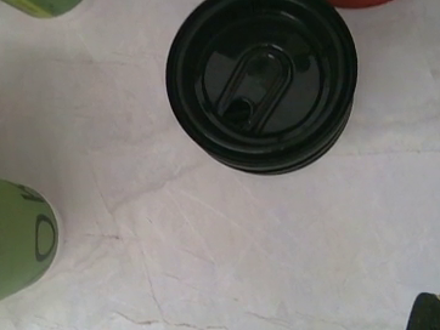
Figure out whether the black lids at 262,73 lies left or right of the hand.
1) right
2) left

1

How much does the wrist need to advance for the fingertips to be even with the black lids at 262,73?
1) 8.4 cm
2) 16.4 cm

2

